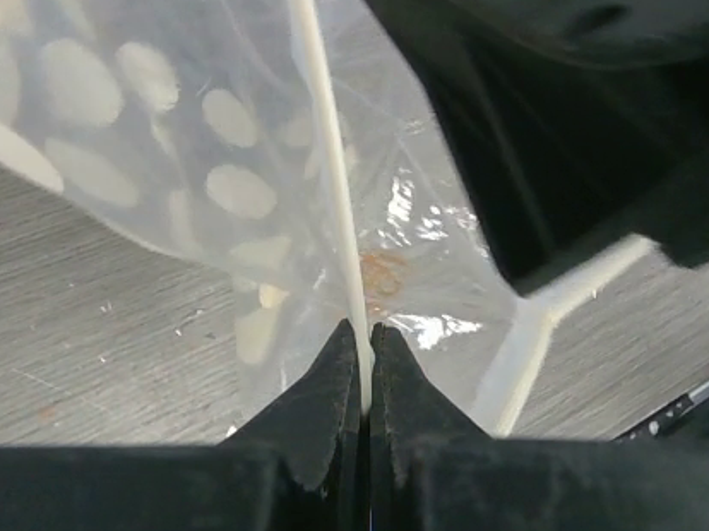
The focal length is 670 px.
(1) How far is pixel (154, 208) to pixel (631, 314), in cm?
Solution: around 29.9cm
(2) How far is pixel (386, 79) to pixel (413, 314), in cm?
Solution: around 12.4cm
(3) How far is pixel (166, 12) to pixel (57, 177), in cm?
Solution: around 8.5cm
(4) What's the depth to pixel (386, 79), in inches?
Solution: around 13.6in
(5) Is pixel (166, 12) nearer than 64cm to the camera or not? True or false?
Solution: true
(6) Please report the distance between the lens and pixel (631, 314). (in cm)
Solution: around 42.5cm
